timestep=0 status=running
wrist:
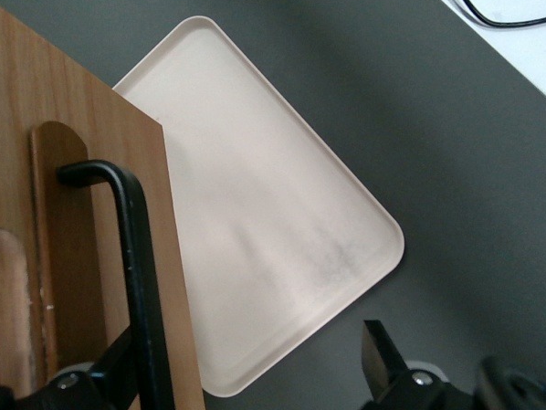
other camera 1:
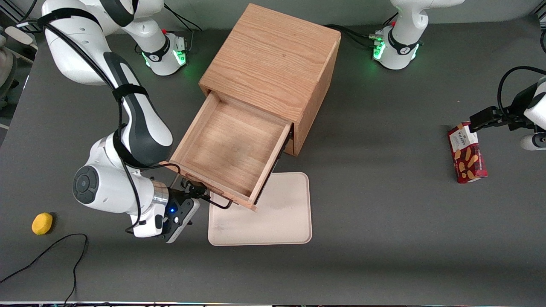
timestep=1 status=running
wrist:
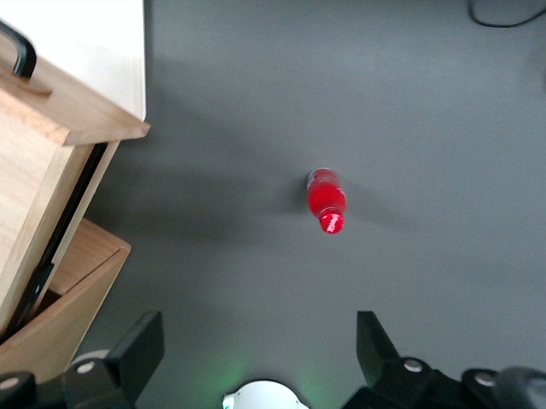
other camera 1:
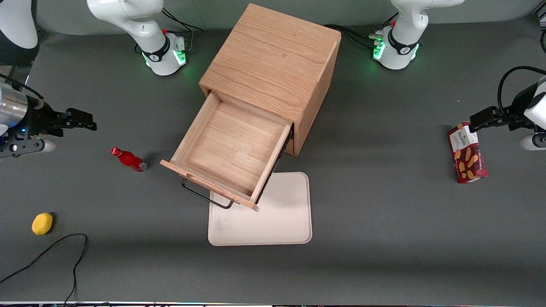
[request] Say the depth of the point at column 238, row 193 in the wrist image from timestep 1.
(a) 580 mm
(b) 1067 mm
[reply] (a) 580 mm
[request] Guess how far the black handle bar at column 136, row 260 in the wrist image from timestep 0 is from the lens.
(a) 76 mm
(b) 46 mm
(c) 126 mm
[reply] (c) 126 mm
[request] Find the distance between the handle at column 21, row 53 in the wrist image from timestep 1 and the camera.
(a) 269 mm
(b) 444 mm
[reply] (a) 269 mm
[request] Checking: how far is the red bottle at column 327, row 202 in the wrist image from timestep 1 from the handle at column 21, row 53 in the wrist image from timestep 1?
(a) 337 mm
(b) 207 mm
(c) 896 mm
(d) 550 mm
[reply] (a) 337 mm
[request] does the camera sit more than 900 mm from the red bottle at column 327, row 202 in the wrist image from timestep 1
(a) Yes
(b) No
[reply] (b) No
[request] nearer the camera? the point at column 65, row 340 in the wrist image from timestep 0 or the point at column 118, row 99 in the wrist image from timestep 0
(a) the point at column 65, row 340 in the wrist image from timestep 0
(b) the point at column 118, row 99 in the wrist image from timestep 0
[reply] (a) the point at column 65, row 340 in the wrist image from timestep 0
